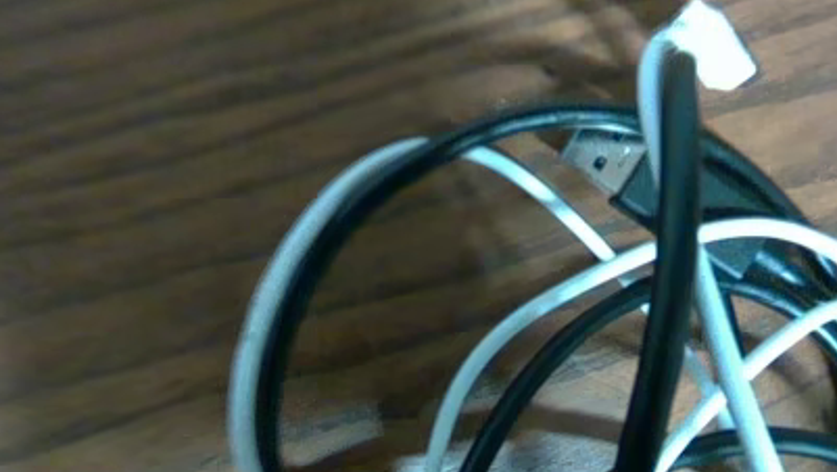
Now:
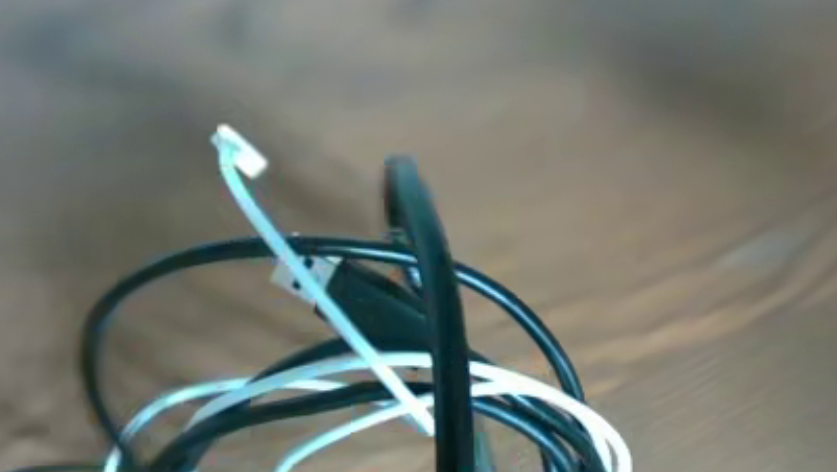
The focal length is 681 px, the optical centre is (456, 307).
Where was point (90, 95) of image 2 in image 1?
out of view
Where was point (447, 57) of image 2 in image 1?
out of view
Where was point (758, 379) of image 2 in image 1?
out of view
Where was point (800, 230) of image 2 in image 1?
out of view
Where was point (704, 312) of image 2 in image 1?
out of view
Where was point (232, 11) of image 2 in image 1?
out of view
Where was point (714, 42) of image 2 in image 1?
out of view
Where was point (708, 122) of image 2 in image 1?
out of view
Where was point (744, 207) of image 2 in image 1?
out of view
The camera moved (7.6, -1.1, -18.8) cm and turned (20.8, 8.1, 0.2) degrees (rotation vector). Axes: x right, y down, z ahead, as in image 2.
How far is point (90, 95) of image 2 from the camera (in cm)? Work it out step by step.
Match in image 1: out of view, so can't triangulate
Estimated depth ≈ 32.4 cm
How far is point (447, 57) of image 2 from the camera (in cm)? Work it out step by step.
Match in image 1: out of view, so can't triangulate
Estimated depth ≈ 40.2 cm
